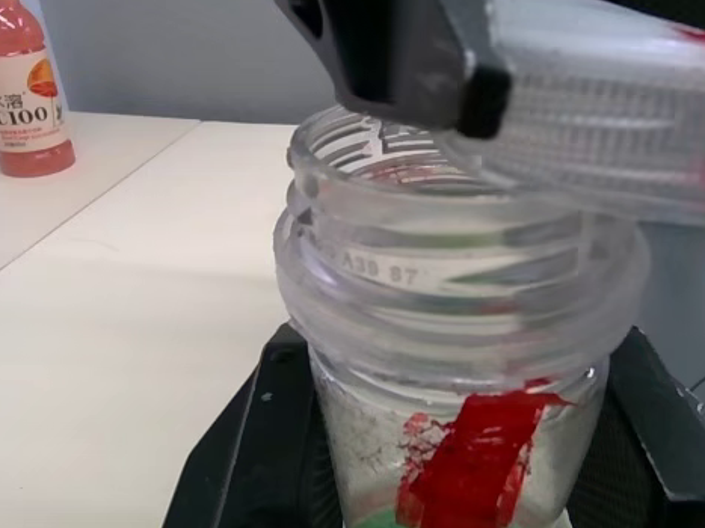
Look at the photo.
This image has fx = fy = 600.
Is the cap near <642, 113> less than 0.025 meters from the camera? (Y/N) N
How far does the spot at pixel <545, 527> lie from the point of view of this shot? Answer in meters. about 0.068 meters
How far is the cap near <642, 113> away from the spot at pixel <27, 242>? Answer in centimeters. about 46.8 centimeters
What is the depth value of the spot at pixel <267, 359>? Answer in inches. about 2.9 inches
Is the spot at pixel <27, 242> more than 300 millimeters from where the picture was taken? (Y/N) Y
